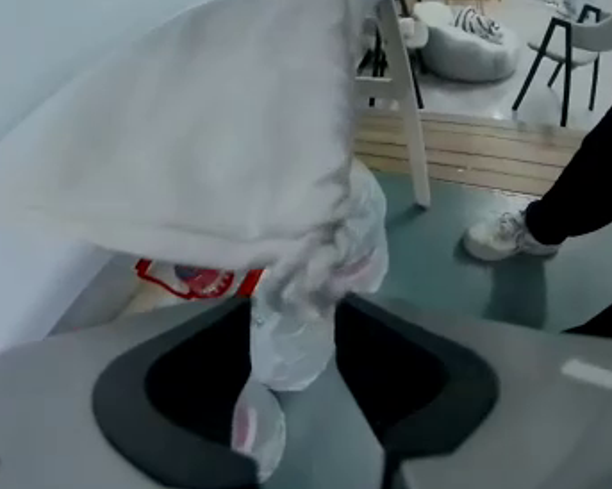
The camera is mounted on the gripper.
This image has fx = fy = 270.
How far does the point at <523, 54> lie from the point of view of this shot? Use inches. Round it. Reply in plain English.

The distance between the lens and the point at <523, 54> is 63 inches.

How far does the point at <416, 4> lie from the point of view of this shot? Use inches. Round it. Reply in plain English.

The distance between the lens and the point at <416, 4> is 58 inches.

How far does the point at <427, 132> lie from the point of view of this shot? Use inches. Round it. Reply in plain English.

The distance between the lens and the point at <427, 132> is 46 inches.

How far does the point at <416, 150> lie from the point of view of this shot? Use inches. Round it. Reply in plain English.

The distance between the lens and the point at <416, 150> is 28 inches.

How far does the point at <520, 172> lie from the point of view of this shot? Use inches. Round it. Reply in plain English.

The distance between the lens and the point at <520, 172> is 37 inches.

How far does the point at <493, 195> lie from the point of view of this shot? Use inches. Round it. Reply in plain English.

The distance between the lens and the point at <493, 195> is 34 inches.

